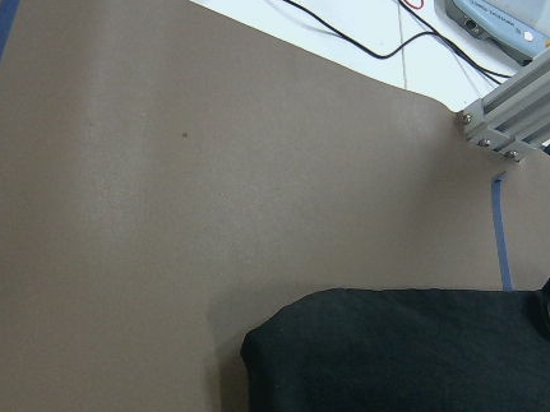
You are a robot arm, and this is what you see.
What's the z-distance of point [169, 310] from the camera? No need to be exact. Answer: 326 mm
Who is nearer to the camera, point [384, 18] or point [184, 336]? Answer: point [184, 336]
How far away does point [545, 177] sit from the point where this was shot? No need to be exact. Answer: 561 mm
